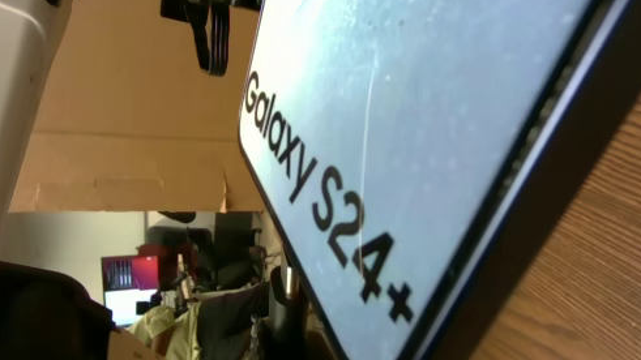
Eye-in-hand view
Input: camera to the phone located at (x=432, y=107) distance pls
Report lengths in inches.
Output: 1.6
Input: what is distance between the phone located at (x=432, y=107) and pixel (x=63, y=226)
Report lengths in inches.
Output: 133.2
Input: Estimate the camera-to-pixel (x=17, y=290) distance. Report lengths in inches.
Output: 9.8
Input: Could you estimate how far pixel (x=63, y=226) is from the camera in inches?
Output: 113.0
